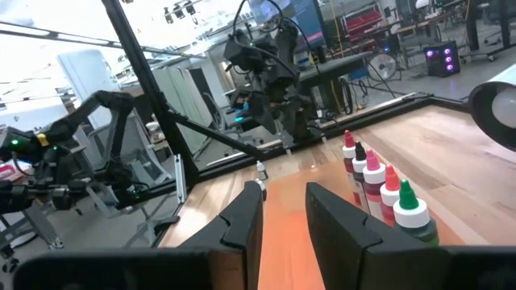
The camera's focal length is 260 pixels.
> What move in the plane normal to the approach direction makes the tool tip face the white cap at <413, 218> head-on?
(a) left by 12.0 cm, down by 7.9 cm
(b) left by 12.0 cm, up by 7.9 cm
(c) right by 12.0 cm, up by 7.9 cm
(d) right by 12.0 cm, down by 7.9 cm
d
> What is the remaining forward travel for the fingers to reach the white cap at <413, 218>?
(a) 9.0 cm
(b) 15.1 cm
a
